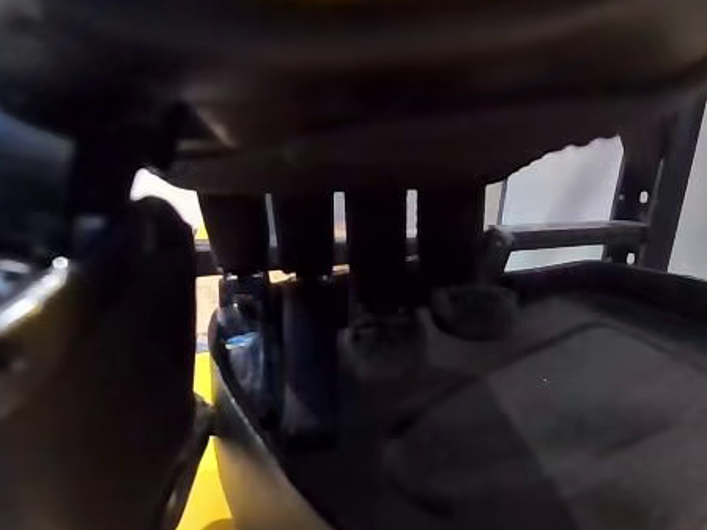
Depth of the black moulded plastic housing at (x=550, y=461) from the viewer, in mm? 127
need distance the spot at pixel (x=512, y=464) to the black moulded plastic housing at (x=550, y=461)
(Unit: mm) 12
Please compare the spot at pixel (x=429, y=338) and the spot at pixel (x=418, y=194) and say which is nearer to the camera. spot at pixel (x=418, y=194)
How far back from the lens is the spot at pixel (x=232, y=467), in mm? 113
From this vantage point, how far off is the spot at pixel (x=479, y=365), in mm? 157
